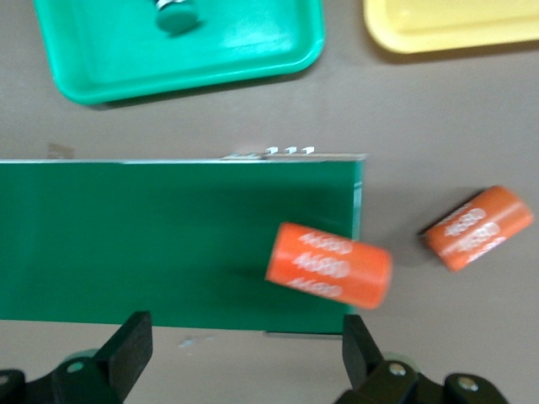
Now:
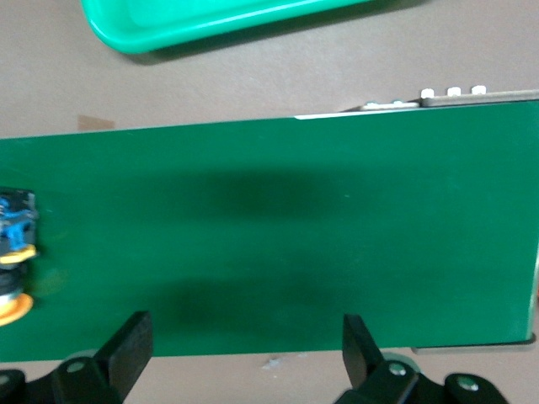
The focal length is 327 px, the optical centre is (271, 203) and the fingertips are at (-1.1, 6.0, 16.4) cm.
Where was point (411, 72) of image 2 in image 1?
[288, 127]
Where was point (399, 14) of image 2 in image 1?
[280, 85]
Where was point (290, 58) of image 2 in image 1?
[200, 112]
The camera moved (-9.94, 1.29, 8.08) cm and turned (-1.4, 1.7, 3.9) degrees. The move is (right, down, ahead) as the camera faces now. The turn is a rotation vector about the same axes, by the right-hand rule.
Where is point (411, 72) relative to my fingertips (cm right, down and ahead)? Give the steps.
Same point in image 1: (288, 127)
Lens distortion: small
With the camera's turn undone = (288, 127) rotated by (1.4, -1.7, -3.9) degrees = (273, 118)
Disparity in x = 273 - 411 = -138 px
Pixels from centre = 273 - 271 = 2 px
Depth = (focal length * move right - pixels from centre * move ahead) / disparity = (327 * (-9.94) - 2 * 8.08) / (-138) = (-3250.38 - 16.16) / (-138) = -3266.54 / (-138) = 23.7 cm
Right of the camera = (x - centre x) * depth / focal length = (411 - 271) * 23.7 / 327 = 10.1 cm
Down from the camera = (y - centre y) * depth / focal length = (72 - 203) * 23.7 / 327 = -9.5 cm
From the fingertips = (right, down, depth) - fingertips = (10.1, -9.5, 23.7) - (-1.1, 6.0, 16.4) = (11.2, -15.5, 7.3) cm
Is that point where the fingertips would close? no
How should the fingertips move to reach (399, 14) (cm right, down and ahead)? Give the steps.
Same point in image 1: (280, 85)
Lens distortion: small
With the camera's turn undone = (280, 85) rotated by (1.4, -1.7, -3.9) degrees = (262, 76)
Disparity in x = 262 - 399 = -137 px
Pixels from centre = 262 - 271 = -9 px
Depth = (focal length * move right - pixels from centre * move ahead) / disparity = (327 * (-9.94) - (-9) * 8.08) / (-137) = (-3250.38 - (-72.72)) / (-137) = -3177.66 / (-137) = 23.2 cm
Right of the camera ~ 9.2 cm
Down from the camera ~ -13.6 cm
From the fingertips = (right, down, depth) - fingertips = (9.2, -13.6, 23.2) - (-1.1, 6.0, 16.4) = (10.3, -19.6, 6.8) cm
Is that point where the fingertips would close? no
